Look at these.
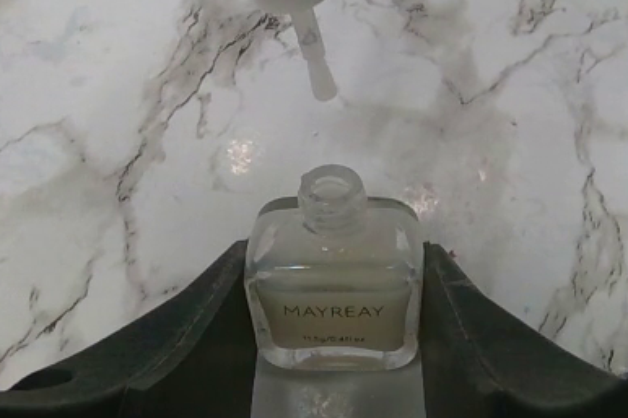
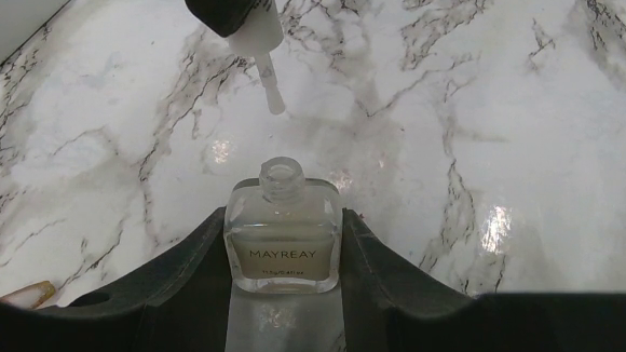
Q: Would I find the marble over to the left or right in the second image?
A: Right.
